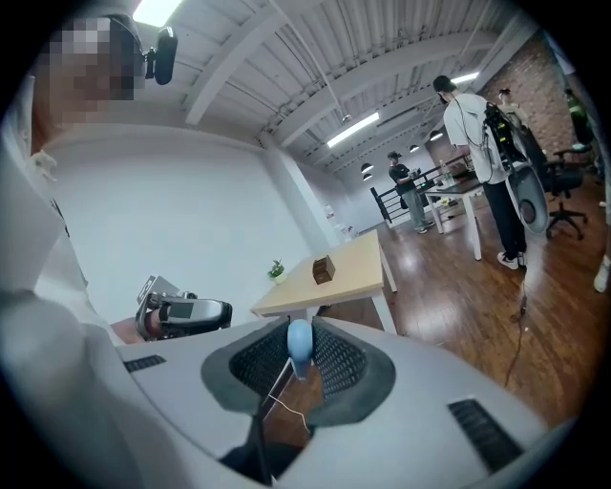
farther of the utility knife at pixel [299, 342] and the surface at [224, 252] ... surface at [224, 252]
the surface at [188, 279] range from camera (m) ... 0.80
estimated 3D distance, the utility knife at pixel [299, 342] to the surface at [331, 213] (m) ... 2.86
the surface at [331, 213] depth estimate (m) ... 2.81
